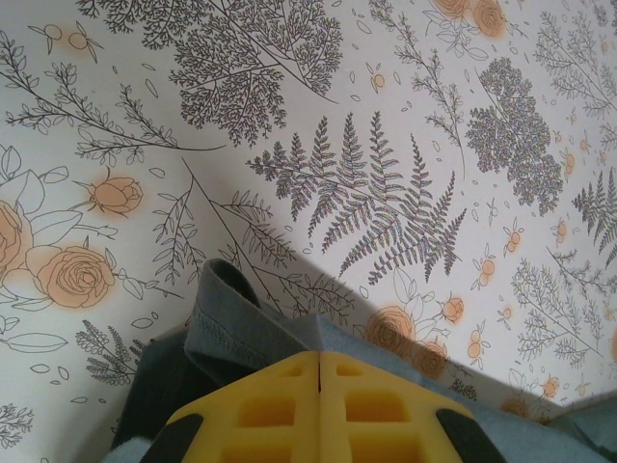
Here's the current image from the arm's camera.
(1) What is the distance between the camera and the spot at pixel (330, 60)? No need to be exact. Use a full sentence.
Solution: The camera is separated from the spot at pixel (330, 60) by 0.21 m.
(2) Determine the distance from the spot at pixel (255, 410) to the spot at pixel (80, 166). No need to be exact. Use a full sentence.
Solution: The segment joining the spot at pixel (255, 410) and the spot at pixel (80, 166) has a length of 0.14 m.
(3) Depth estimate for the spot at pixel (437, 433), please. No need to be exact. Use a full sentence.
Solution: The spot at pixel (437, 433) is at a depth of 0.06 m.
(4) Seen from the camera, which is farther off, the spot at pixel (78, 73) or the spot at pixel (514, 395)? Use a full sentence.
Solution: Of the spot at pixel (78, 73) and the spot at pixel (514, 395), the one with the larger depth is the spot at pixel (514, 395).
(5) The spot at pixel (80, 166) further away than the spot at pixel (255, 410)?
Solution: yes
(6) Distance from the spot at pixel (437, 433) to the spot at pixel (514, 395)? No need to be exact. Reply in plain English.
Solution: Straight-line distance, the spot at pixel (514, 395) to the spot at pixel (437, 433): 0.29 m.
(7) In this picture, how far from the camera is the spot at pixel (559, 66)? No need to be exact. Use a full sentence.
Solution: The distance between the lens and the spot at pixel (559, 66) is 0.31 m.
